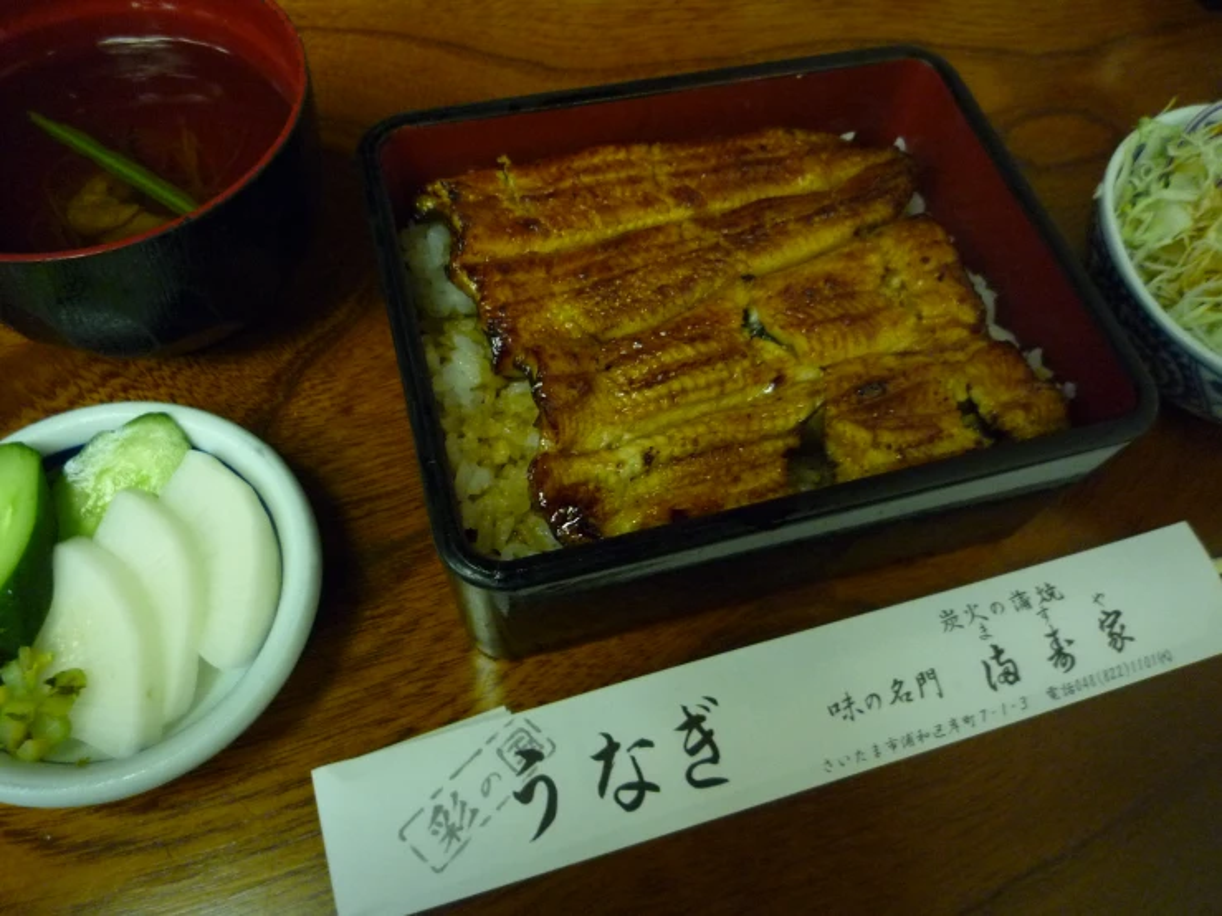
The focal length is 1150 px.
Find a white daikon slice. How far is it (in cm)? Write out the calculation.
Pixel: (162, 586)
Opposite edges: (136, 490), (189, 706)
Apparent size = sqrt((189 - 136)**2 + (706 - 490)**2) = 222 px
Physical size ~ 4.7 cm
Depth = focal length * physical size / apparent size = 1150 * 4.7 / 222 = 24.3 cm
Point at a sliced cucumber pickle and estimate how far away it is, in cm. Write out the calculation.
Pixel: (116, 470)
Opposite edges: (57, 515), (177, 424)
Apparent size = sqrt((177 - 57)**2 + (515 - 424)**2) = 151 px
Physical size ~ 3.4 cm
Depth = focal length * physical size / apparent size = 1150 * 3.4 / 151 = 25.9 cm
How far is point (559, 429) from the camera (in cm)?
26.1
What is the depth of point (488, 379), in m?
0.284
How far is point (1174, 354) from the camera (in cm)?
28.4
